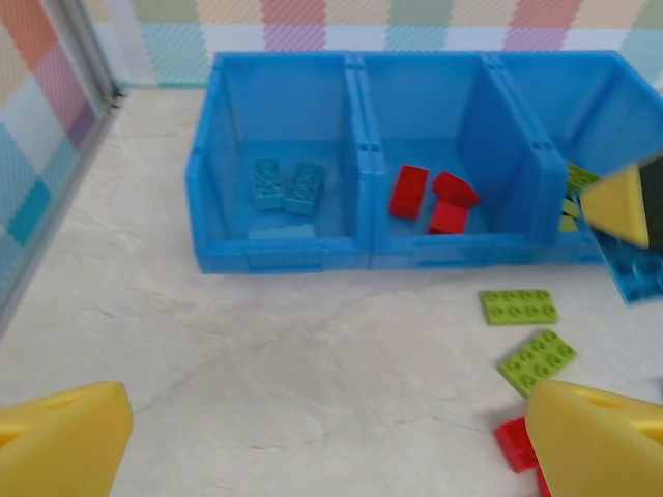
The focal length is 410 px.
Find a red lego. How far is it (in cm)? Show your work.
Pixel: (408, 194)
Endpoints: (395, 188), (423, 196)
Apparent span = √((423 − 395)² + (196 − 188)²) = 29 px
Physical span ≈ 3.1 cm
Distance from the camera = focal length × physical span / apparent span = 410 × 3.1 / 29 = 43.8 cm
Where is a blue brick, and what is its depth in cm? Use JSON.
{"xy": [305, 188], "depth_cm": 43.7}
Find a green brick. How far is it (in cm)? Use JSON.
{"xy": [546, 354], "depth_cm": 34.3}
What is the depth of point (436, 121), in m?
0.51
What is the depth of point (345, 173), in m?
0.44
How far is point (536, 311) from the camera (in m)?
0.36
